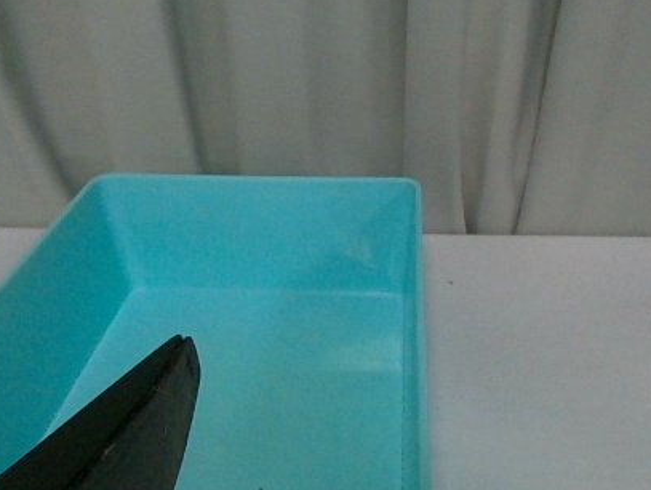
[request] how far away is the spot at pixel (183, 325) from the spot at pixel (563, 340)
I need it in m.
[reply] 0.282 m.
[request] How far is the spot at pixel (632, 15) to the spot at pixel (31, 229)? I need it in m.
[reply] 0.544 m.
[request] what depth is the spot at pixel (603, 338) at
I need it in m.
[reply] 0.462 m.
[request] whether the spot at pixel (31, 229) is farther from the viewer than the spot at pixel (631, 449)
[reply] Yes.
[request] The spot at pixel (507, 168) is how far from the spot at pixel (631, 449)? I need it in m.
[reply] 0.241 m.
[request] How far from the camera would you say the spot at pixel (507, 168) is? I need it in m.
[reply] 0.525 m.
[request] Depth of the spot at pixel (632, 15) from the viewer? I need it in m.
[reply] 0.423 m.
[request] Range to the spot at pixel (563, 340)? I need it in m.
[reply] 0.463 m.
